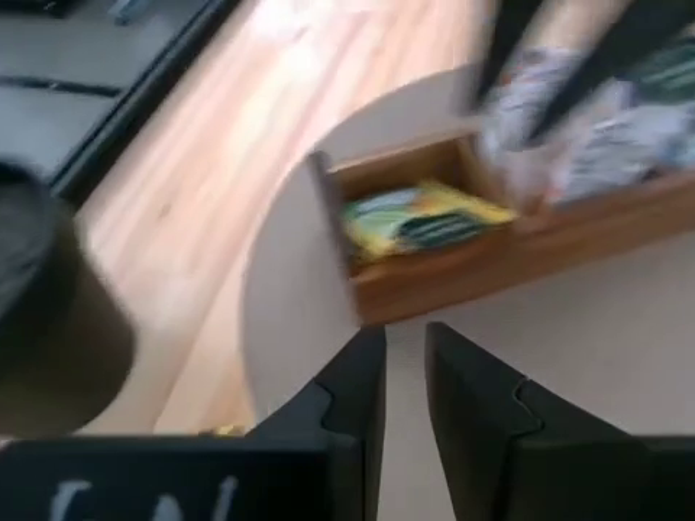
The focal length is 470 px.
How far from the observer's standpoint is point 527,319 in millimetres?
236

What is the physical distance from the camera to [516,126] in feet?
0.71

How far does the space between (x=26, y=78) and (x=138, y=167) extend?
7.618 ft

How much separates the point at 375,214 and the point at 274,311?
3.25 inches

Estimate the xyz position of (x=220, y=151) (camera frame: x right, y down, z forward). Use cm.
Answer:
(-9.2, -8.0, 34.6)

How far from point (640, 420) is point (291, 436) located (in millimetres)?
205

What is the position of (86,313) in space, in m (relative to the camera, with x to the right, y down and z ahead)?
(-0.114, 0.023, 0.207)

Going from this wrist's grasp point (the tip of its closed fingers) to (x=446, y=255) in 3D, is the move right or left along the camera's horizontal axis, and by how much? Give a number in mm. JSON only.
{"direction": "right", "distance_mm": 30}

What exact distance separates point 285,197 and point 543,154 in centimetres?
16.3

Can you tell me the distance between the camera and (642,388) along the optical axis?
209 mm

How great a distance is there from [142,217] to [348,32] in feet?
0.79

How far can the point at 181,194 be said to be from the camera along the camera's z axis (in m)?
0.33

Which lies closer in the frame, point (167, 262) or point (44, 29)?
point (167, 262)

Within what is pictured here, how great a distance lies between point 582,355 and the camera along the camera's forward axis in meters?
0.22

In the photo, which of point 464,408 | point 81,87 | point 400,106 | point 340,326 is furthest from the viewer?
point 81,87

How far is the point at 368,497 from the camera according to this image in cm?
6.9

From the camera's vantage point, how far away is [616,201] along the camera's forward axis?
211mm

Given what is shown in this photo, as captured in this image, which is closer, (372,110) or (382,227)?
(382,227)

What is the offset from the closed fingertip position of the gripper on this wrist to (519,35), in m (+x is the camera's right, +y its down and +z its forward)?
(0.038, -0.089, 0.032)

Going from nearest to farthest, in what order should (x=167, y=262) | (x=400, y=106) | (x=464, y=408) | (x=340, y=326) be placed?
(x=464, y=408) < (x=340, y=326) < (x=167, y=262) < (x=400, y=106)

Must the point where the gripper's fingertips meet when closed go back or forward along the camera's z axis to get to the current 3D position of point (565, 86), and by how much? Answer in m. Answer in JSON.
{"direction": "forward", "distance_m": 0.024}

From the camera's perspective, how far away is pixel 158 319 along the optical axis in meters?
0.27

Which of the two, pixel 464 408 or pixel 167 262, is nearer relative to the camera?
pixel 464 408

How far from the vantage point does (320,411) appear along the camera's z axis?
6.4 cm

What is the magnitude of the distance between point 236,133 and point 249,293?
144 mm

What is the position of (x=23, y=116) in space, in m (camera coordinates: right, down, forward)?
(-1.337, -0.596, 1.975)

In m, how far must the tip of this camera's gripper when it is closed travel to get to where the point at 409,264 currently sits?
0.10
